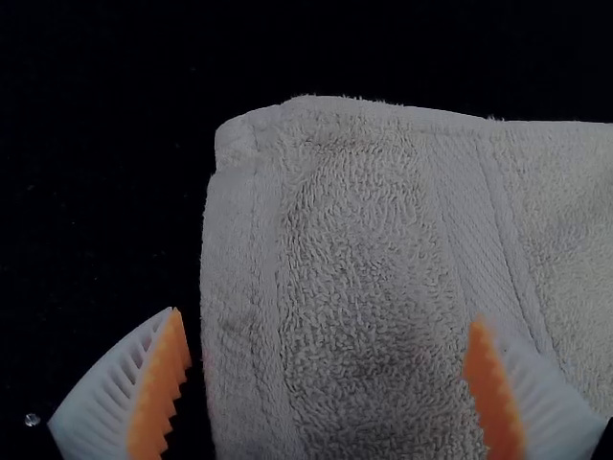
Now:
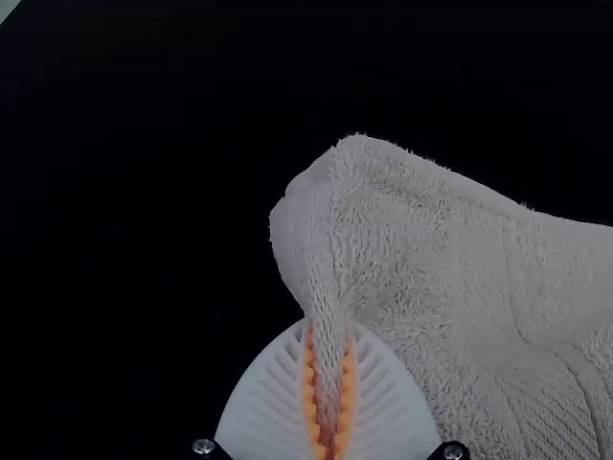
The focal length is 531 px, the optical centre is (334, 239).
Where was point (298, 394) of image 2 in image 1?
moved
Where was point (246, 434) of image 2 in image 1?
moved
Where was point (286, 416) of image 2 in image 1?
moved
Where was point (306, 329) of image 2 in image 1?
moved
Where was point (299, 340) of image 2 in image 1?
moved
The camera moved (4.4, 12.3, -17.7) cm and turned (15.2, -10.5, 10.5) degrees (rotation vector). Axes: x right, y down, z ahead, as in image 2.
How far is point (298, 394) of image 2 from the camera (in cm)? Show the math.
Same point in image 1: it moved, so can't triangulate
Depth ~ 10.7 cm
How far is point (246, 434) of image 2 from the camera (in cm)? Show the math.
Same point in image 1: it moved, so can't triangulate
Depth ~ 9.6 cm
